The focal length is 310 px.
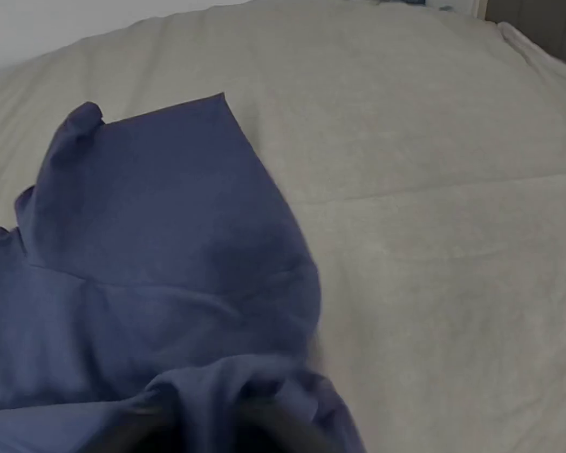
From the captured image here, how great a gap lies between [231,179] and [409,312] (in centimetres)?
13.7

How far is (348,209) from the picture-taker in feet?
0.67

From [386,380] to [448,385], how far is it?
0.04 metres

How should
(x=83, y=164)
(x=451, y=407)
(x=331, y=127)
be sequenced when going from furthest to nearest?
1. (x=331, y=127)
2. (x=83, y=164)
3. (x=451, y=407)

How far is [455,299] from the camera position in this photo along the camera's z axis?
16.8cm

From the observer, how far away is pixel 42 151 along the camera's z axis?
241 mm

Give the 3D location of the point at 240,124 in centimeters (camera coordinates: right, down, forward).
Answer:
(-3.4, -8.9, 25.8)

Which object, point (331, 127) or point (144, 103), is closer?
point (331, 127)

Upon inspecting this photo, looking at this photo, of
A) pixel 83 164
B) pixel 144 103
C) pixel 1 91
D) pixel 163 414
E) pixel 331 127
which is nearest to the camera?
pixel 163 414

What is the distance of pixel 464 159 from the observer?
9.75 inches

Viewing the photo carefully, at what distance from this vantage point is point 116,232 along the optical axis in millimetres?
170

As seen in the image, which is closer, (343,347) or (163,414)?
(163,414)

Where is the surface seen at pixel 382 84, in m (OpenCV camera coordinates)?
(0.119, -0.159, 0.321)

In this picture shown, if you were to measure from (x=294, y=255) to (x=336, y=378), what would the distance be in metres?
0.07

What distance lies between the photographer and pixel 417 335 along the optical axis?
0.15 metres

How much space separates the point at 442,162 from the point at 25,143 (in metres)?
0.42

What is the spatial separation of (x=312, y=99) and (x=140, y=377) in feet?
0.91

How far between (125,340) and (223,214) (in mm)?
93

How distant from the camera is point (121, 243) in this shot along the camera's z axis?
0.546 ft

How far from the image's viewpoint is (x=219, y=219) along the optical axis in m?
0.18

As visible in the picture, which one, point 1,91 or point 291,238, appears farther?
point 1,91

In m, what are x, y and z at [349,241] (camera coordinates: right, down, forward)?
(0.041, 0.008, 0.188)

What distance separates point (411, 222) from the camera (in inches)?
7.89
